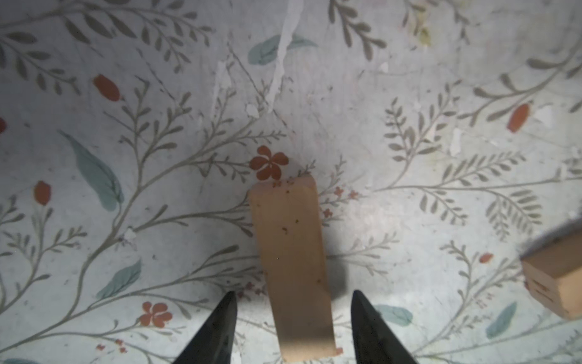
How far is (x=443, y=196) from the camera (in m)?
0.09

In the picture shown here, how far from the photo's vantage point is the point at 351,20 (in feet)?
0.24

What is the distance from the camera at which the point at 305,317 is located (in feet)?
0.29

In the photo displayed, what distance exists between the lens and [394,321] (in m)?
0.11

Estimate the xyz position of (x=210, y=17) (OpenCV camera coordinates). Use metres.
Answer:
(-0.027, -0.052, 0.073)

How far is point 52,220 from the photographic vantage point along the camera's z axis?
89 millimetres

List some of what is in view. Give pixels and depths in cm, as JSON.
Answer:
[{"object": "pale plank", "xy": [291, 255], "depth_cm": 8.0}, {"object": "table", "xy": [121, 91], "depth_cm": 7.7}]

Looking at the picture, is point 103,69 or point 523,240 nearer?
point 103,69

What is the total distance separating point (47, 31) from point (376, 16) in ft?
0.36

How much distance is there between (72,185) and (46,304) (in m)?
0.06

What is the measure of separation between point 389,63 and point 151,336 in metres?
0.16

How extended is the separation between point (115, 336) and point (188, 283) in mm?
47

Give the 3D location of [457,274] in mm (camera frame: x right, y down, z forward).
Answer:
(82, 42, 103)

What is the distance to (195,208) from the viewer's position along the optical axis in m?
0.09

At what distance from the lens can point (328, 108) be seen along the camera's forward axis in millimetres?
81

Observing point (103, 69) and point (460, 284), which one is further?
point (460, 284)

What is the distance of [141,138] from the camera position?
82 millimetres
